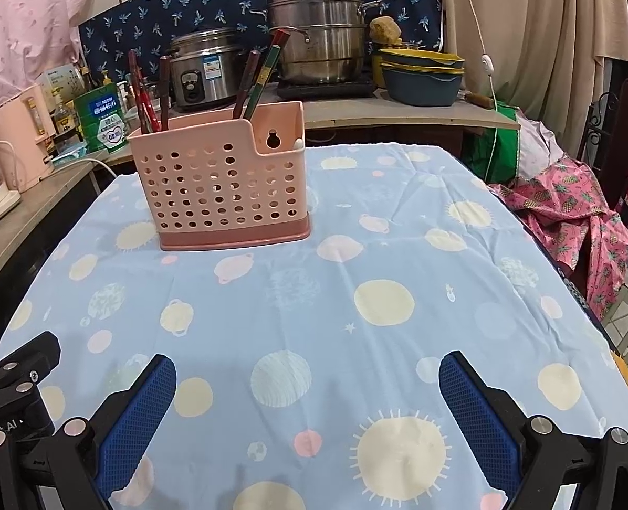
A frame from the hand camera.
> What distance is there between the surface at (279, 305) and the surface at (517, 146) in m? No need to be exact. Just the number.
0.89
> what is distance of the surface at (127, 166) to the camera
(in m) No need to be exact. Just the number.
0.69
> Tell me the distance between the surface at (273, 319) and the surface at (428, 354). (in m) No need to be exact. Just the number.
0.13
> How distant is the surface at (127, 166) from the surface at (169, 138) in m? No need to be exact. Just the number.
0.53
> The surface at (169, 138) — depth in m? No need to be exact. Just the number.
0.28
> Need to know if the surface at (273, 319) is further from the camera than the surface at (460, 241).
no
